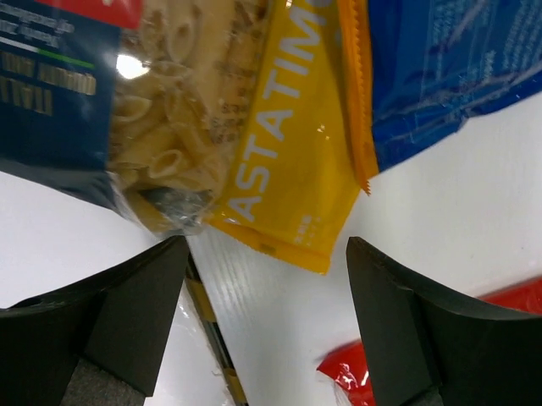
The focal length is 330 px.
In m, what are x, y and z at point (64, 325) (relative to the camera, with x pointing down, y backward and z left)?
(0.026, -0.068, 0.044)

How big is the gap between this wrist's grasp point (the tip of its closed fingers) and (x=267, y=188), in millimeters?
30

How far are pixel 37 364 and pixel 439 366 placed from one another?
0.076 metres

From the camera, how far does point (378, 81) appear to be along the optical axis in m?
0.125

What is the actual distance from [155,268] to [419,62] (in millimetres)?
118

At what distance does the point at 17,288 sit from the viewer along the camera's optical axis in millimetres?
226

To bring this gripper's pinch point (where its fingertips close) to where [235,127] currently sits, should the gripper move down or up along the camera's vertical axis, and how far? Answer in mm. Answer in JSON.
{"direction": "up", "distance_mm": 50}

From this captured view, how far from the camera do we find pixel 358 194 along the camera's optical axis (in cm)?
18.5

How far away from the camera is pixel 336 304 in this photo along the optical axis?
0.228m

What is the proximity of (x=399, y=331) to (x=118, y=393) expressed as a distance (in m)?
0.077

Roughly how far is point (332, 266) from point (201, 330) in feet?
0.344

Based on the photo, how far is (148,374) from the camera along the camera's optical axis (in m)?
0.110

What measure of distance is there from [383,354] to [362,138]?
8.9cm

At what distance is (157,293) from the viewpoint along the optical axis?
11.7cm

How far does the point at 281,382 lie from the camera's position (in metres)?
0.264

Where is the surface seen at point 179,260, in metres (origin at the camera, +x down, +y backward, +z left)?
(0.025, -0.142, 0.042)

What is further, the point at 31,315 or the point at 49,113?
the point at 49,113

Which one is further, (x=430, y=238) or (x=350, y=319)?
(x=350, y=319)

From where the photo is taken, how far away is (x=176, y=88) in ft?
0.377

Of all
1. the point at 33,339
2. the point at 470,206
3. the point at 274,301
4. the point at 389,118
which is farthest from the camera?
the point at 274,301

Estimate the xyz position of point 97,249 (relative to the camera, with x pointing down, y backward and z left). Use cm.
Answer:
(3.1, -21.0, 11.5)

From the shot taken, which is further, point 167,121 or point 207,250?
point 207,250

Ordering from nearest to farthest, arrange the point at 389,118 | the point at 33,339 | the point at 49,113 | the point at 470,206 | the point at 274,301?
the point at 33,339 < the point at 49,113 < the point at 389,118 < the point at 470,206 < the point at 274,301

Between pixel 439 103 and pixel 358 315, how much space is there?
0.309 feet

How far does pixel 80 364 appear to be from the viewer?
0.239 feet

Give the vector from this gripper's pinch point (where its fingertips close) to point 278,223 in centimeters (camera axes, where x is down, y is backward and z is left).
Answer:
(-0.7, -3.2, -0.6)

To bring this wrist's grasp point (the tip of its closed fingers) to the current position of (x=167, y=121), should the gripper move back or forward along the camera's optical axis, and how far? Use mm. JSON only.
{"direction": "back", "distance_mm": 29}
